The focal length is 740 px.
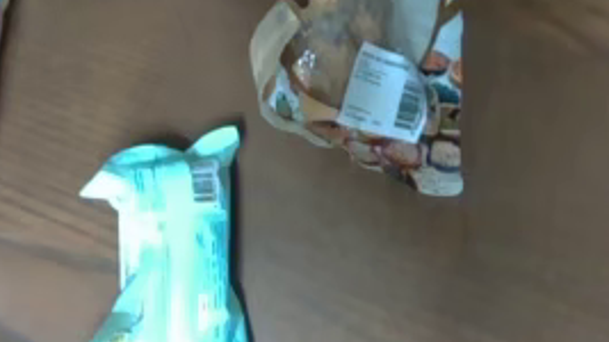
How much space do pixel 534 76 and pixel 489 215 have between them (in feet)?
0.26

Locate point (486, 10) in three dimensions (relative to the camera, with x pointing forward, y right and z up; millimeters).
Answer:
(394, 98, 86)

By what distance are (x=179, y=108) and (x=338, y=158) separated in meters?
0.09

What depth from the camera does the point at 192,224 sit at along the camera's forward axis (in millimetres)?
336

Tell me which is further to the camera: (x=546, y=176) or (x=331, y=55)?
(x=546, y=176)

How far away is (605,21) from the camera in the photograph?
1.286 ft

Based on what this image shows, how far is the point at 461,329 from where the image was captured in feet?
1.20

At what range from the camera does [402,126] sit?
1.194 ft

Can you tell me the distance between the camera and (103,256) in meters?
0.38

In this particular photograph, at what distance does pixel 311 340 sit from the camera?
0.37 meters

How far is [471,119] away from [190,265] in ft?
0.53

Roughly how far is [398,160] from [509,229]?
0.07m

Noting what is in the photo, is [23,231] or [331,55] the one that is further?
[23,231]

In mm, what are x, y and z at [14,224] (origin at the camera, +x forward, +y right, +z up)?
(379, -147, -27)

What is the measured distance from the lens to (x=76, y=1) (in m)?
0.40

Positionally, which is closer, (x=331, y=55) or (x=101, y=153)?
(x=331, y=55)

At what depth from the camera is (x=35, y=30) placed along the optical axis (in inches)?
15.56

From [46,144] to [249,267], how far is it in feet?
0.41

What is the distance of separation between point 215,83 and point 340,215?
0.313 ft

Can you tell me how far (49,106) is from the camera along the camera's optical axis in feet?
1.27

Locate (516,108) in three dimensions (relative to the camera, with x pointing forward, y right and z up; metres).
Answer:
(0.385, 0.111, 0.033)
